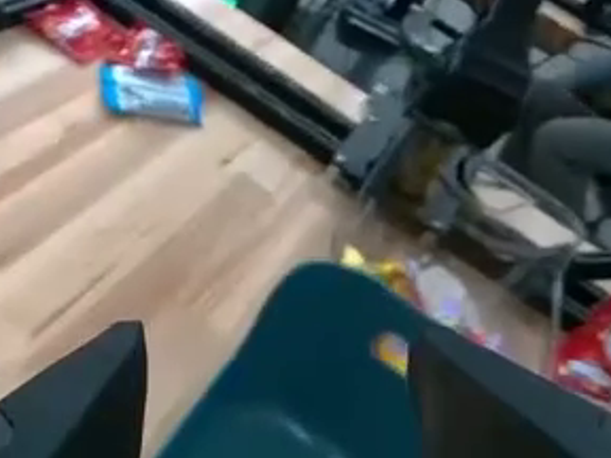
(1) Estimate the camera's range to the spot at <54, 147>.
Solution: 20.4 in
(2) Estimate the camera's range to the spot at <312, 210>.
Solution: 24.4 in
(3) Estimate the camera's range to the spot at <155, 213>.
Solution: 20.5 in
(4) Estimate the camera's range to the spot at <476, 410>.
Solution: 3.4 in
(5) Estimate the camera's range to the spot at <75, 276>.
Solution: 17.4 in
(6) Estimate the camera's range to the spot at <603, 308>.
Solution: 25.6 in
